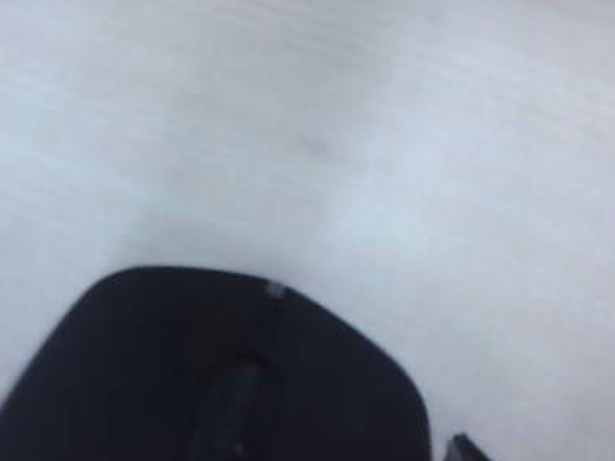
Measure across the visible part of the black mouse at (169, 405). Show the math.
True size ≈ 6.0 cm
Edges: (4, 405), (423, 405)
Size in the image = 423 − 4 = 419 px
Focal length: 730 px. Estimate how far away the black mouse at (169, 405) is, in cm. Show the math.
Distance from the camera = focal length × true size / size in the image = 730 × 6.0 / 419 = 10.5 cm
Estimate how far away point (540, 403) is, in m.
0.122
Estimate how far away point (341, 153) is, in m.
0.142
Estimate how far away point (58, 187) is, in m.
0.137
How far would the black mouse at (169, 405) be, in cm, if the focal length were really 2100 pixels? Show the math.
Distance from the camera = focal length × true size / size in the image = 2100 × 6.0 / 419 = 30.1 cm
